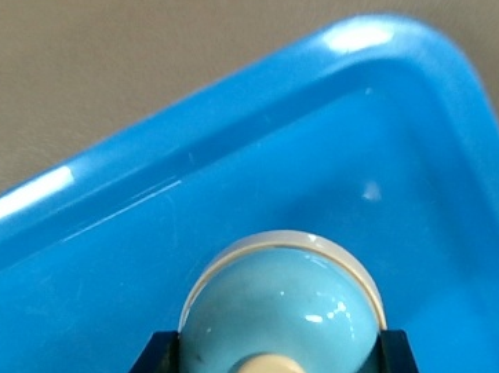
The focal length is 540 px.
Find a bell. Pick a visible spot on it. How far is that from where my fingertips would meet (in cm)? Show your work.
Where the fingertips would meet: at (278, 354), depth ≈ 16.4 cm
Bell: at (279, 346), depth ≈ 13.3 cm
Forward = object depth - fingertip depth = 13.3 - 16.4 = -3.1 cm
Right of the fingertips ≈ 0.2 cm
Down from the fingertips ≈ -1.3 cm
Total distance = √(forward² + right² + down²) = √((-3.1)² + 0.2² + (-1.3)²) = 3.4 cm
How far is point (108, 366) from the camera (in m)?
0.209
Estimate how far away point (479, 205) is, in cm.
18.4
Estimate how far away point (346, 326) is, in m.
0.139
